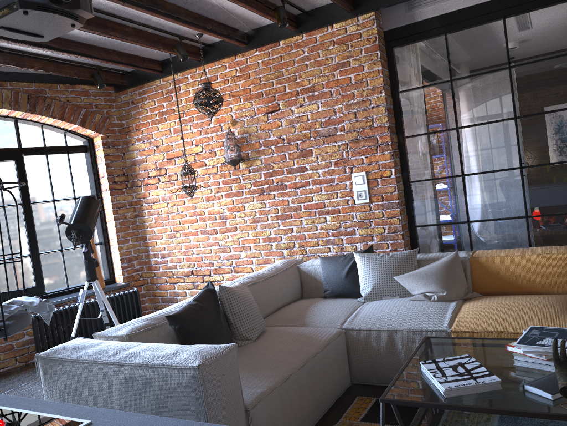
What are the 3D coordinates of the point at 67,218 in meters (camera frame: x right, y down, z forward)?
(-17.40, 0.21, 39.53)

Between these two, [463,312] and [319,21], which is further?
[319,21]

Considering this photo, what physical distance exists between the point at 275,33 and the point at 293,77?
415 millimetres

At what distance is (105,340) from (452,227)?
2761 mm

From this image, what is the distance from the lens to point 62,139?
39.5 metres

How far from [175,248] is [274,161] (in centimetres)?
151

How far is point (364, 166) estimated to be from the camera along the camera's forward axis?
4.08 metres

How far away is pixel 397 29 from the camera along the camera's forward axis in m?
4.00

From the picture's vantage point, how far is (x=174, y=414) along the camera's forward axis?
193 cm

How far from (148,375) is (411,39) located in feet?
10.7

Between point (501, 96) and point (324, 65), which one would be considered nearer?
point (501, 96)

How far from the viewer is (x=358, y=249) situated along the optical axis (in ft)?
13.7

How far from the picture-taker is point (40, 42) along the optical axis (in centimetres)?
378

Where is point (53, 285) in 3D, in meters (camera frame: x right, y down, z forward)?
(-18.28, 5.49, 39.02)

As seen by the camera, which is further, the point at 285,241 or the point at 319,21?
the point at 285,241

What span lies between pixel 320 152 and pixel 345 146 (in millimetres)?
235

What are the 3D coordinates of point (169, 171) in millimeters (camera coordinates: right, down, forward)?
(-1188, -467, 5101)

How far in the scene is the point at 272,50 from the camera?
14.3 ft

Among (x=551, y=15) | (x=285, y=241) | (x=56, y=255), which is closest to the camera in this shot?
(x=551, y=15)

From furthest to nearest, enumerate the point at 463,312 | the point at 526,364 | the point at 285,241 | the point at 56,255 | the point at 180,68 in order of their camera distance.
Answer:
the point at 56,255 → the point at 180,68 → the point at 285,241 → the point at 463,312 → the point at 526,364

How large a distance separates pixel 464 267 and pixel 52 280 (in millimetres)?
40896

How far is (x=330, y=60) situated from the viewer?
4117mm

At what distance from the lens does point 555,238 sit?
3641mm
